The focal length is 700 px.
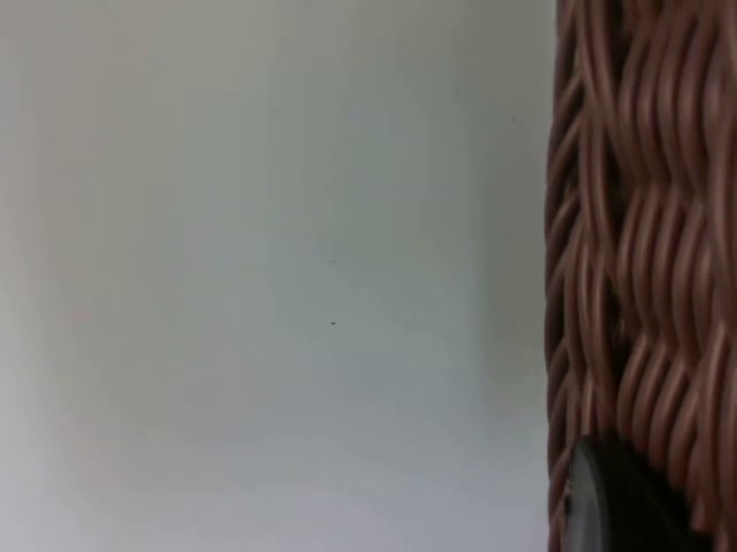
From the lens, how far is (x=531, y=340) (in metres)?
0.338

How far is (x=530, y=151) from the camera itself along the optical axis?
12.80 inches

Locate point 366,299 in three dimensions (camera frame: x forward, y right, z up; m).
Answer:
(0.300, -0.003, -0.005)

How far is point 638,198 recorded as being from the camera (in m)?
0.092

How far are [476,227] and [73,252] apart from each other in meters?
0.167

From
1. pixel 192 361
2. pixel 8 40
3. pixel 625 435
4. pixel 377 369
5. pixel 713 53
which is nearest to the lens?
pixel 713 53

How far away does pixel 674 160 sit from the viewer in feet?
0.275

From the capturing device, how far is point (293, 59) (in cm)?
27.8

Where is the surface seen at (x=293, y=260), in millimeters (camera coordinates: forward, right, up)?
(286, -32, 11)

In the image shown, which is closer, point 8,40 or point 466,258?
point 8,40

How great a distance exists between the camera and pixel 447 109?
307 mm

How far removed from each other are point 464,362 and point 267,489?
0.103m

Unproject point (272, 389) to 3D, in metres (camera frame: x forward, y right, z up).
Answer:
(0.287, -0.041, -0.041)

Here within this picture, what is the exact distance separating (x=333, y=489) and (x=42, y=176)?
6.61 inches

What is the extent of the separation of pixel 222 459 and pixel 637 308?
0.221 m

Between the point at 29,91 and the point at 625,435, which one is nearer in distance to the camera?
the point at 625,435

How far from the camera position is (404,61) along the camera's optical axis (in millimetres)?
297

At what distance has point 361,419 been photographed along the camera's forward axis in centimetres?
30.4

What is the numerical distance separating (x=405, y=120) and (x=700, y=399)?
23.4cm

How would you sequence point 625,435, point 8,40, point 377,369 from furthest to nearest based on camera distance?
point 377,369, point 8,40, point 625,435

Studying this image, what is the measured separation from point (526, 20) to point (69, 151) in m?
0.200

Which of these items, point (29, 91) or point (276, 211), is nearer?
point (29, 91)

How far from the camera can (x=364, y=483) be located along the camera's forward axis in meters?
0.308
